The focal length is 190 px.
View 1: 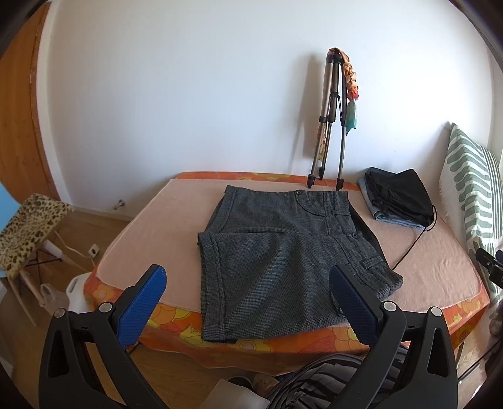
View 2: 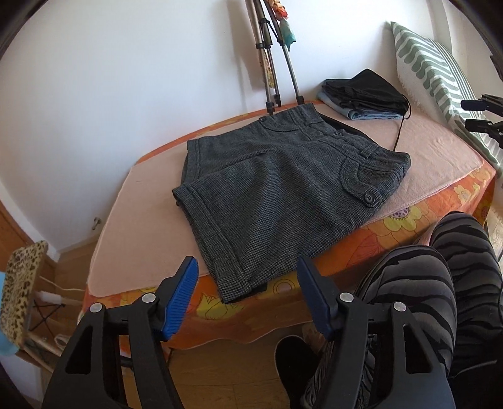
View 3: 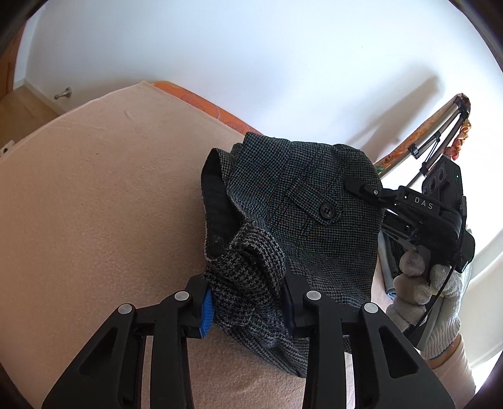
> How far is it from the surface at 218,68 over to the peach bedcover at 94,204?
Roughly 15.4 inches in a straight line.
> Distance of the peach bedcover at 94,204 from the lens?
Its depth is about 5.2 inches.
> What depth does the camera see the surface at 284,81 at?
Close to 13.7 inches.
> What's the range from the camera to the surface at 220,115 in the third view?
It's about 14.8 inches away.
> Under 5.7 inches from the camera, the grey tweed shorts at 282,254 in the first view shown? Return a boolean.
False
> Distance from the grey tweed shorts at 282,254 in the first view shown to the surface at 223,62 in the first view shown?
Estimated: 24.5 inches.
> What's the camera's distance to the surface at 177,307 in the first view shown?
11.3 inches or so.
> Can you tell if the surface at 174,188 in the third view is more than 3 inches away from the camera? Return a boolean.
True
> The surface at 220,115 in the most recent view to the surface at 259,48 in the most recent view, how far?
Roughly 7.0 inches.
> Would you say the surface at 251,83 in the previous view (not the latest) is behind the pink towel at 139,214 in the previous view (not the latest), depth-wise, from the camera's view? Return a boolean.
True
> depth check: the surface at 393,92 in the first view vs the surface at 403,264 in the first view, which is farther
That's the surface at 393,92 in the first view.
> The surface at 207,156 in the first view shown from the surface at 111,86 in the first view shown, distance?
Close to 24.2 inches.
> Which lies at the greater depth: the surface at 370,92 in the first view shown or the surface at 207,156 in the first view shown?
The surface at 207,156 in the first view shown is the more distant one.
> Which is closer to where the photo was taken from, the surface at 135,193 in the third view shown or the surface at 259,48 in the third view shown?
The surface at 135,193 in the third view shown is nearer the lens.
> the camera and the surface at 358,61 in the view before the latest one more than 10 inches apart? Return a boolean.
True
